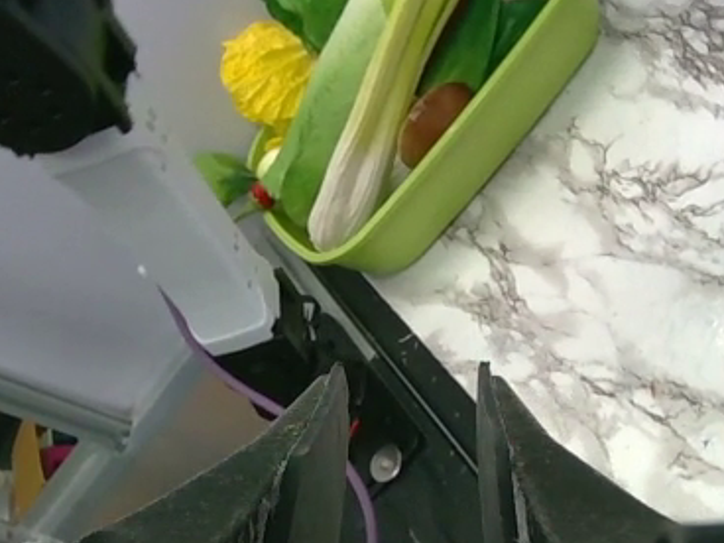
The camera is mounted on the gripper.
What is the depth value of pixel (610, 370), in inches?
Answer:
Roughly 19.5 in from the viewpoint.
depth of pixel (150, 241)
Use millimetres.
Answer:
It's roughly 474 mm from the lens.
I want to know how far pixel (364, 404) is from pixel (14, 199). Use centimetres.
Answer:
Close to 39.5 cm.
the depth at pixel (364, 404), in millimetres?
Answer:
I'd say 632 mm.
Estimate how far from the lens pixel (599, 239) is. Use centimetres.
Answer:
It's 55.1 cm away.
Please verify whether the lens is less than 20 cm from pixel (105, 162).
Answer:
no
